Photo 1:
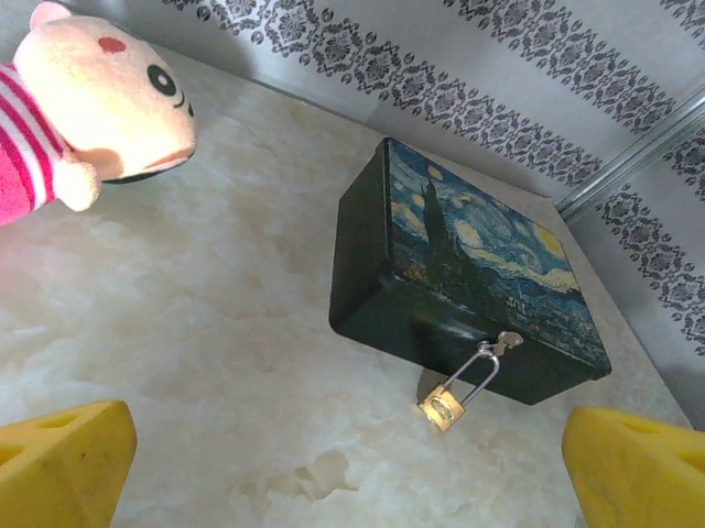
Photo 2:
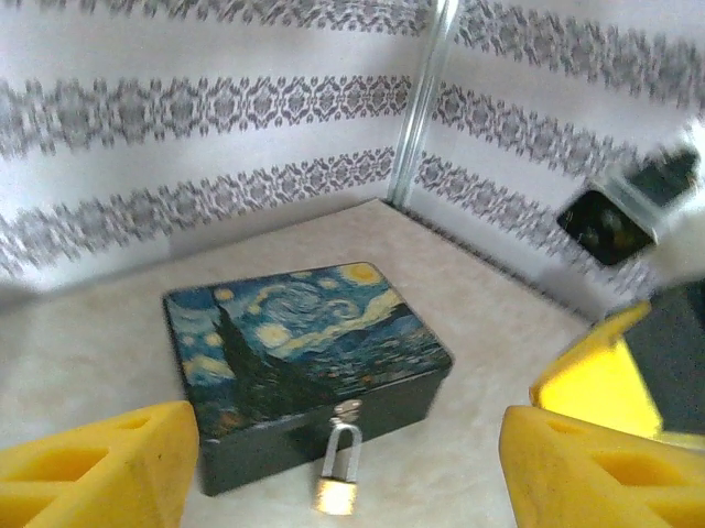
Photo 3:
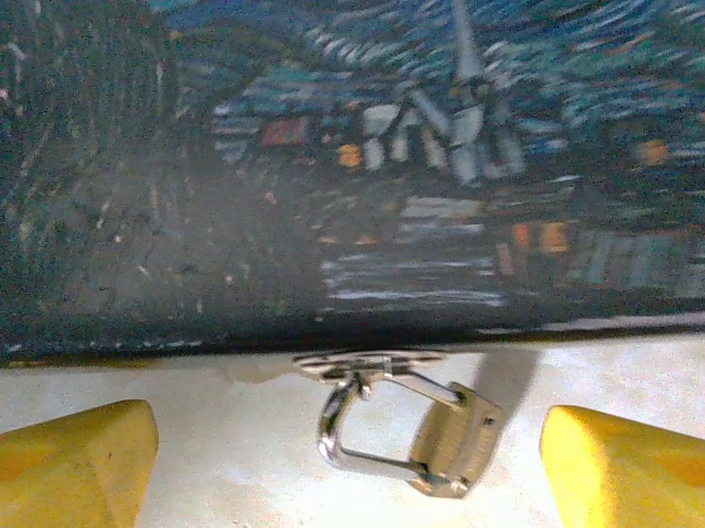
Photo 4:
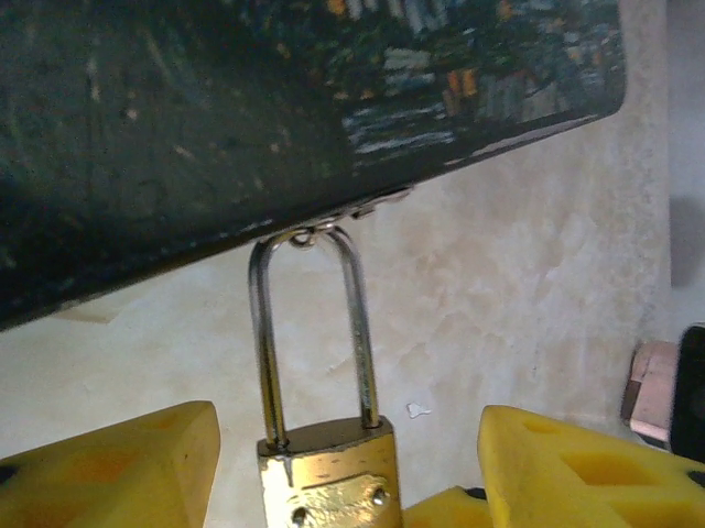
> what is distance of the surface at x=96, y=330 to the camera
roughly 0.116 m
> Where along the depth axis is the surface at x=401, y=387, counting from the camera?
roughly 0.193 m
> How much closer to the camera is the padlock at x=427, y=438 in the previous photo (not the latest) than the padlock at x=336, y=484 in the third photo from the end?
0.242 m
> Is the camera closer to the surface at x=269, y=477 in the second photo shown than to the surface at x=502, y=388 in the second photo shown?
yep
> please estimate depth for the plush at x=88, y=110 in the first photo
roughly 0.249 m
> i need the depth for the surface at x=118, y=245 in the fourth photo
roughly 0.043 m
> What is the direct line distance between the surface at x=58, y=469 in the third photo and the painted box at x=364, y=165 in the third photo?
roughly 0.064 m
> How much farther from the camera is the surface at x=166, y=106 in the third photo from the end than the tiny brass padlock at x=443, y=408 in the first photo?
0.175 m
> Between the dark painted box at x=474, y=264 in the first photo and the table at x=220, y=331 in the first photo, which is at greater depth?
the dark painted box
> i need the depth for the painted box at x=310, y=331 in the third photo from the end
roughly 0.416 m
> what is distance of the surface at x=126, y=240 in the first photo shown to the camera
roughly 0.297 m
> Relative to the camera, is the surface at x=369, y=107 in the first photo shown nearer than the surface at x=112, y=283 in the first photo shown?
nope
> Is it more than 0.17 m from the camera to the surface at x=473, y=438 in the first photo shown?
yep
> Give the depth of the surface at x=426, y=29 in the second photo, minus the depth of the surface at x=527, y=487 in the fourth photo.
0.675 m
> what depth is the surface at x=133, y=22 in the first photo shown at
roughly 0.438 m
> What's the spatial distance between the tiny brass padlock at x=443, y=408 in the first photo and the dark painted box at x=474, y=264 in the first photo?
roughly 0.118 m
